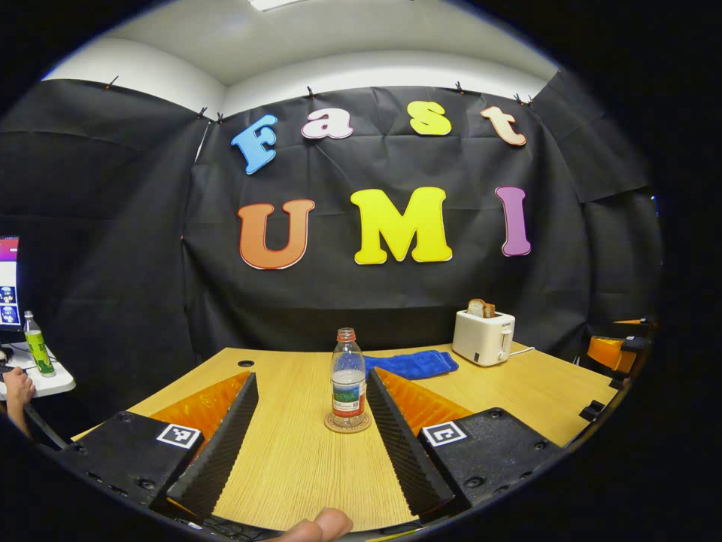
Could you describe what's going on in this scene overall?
A two-jawed gripper is facing a clear bottle on a light wooden table, with a blue cloth and a kitchen appliance behind it. Black sheeting covers the walls, and big colourful letters on it spell out "Fast UMI". At the left edge, a hand rests near a screen and another bottle.

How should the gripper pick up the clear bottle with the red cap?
Gently around the middle, keeping it upright.

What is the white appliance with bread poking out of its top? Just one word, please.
Toaster

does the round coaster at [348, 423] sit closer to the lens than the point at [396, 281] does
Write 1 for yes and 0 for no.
1

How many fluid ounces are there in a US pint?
There are 16 US fluid ounces in a US pint.

